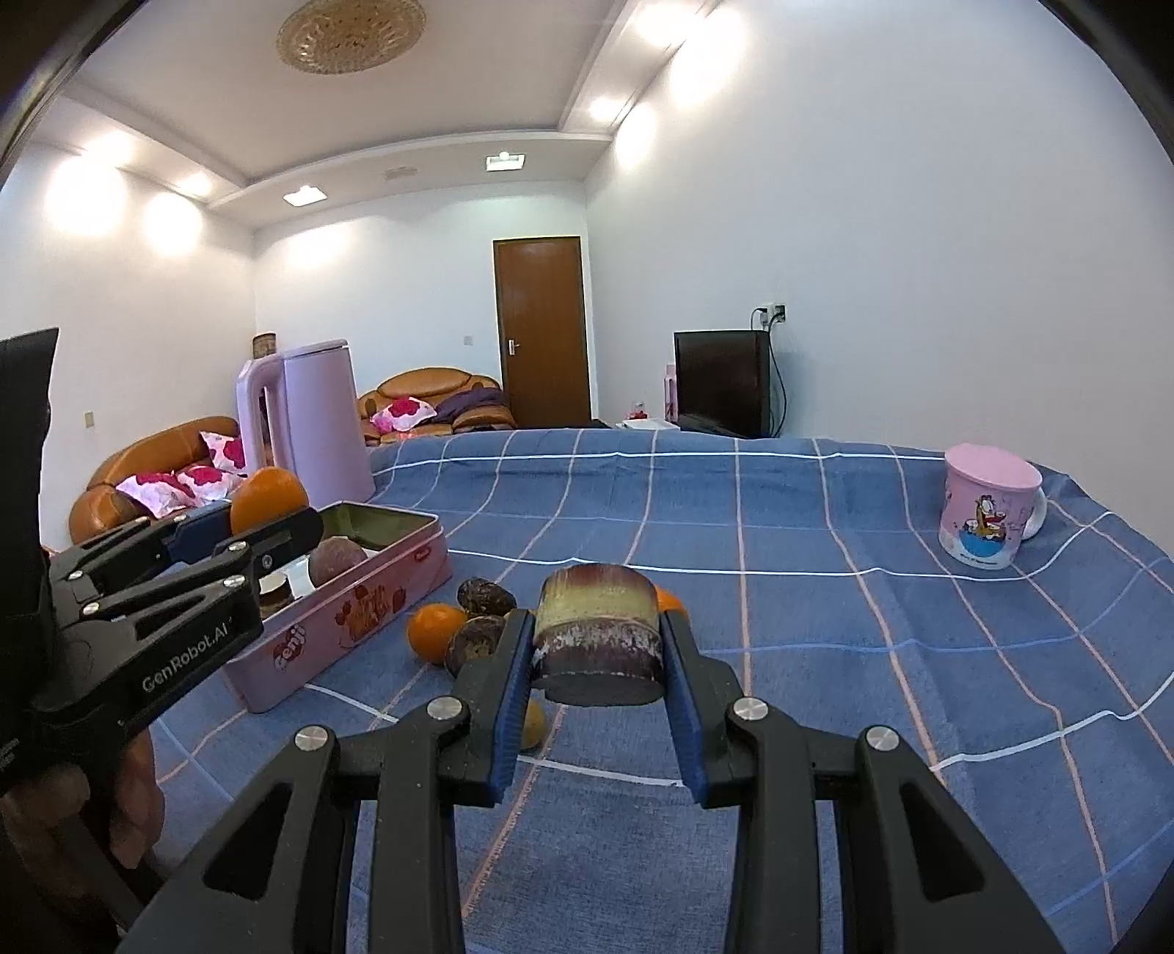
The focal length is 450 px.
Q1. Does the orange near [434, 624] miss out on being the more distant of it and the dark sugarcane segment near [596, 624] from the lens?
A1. No.

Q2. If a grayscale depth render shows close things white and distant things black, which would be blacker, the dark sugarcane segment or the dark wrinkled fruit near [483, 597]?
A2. The dark wrinkled fruit.

